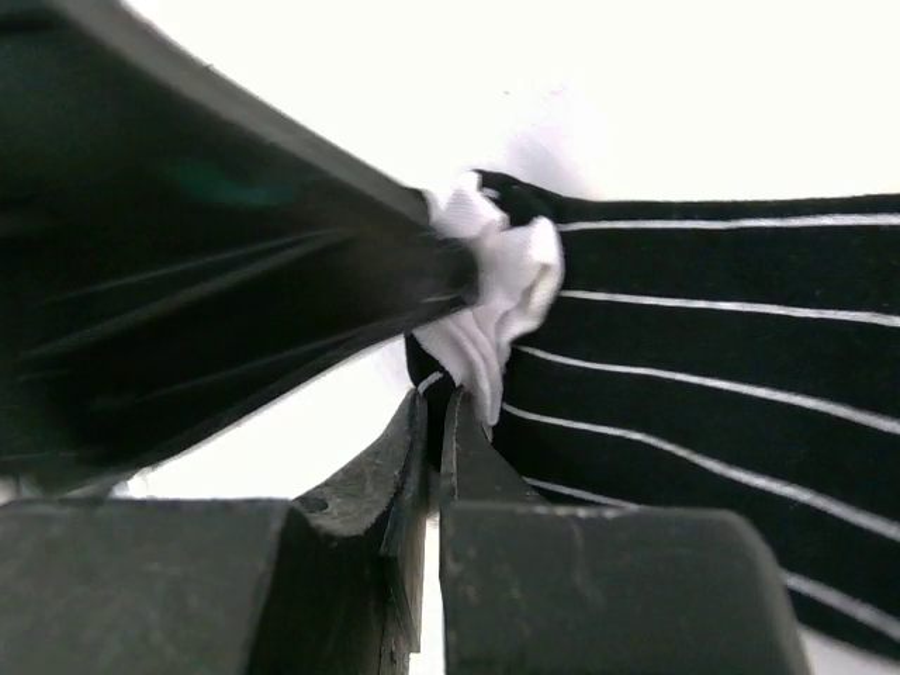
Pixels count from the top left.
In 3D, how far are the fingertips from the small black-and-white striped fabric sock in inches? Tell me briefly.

Around 2.7 inches, I'd say.

